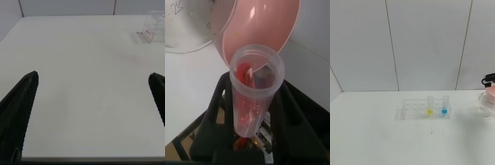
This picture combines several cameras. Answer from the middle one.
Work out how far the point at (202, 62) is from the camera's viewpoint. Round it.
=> About 0.27 m.
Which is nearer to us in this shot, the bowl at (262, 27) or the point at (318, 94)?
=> The bowl at (262, 27), I think.
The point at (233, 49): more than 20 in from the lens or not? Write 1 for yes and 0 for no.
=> 0
